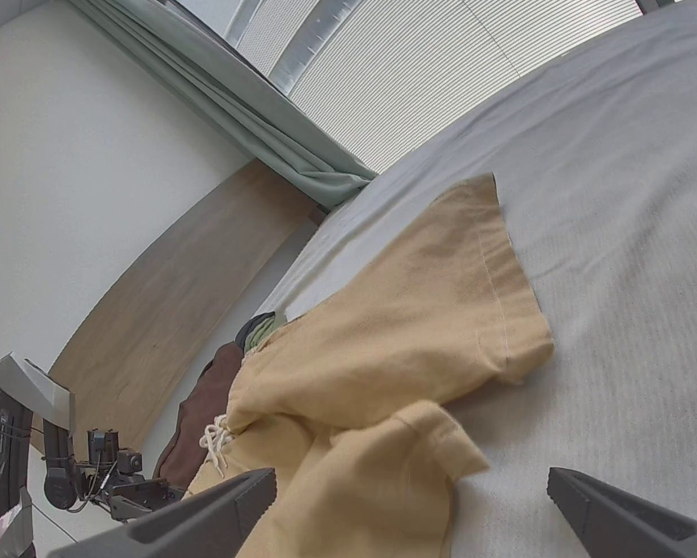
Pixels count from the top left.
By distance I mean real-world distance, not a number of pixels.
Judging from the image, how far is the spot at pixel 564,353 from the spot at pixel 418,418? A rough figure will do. 71 millimeters
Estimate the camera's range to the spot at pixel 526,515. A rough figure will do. 69 millimeters
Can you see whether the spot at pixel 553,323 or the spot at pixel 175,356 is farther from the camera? The spot at pixel 175,356
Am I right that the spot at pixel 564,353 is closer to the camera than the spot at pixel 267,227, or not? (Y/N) Y
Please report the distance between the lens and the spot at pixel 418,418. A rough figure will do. 95 millimeters
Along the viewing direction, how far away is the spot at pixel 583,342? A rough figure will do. 97 millimeters
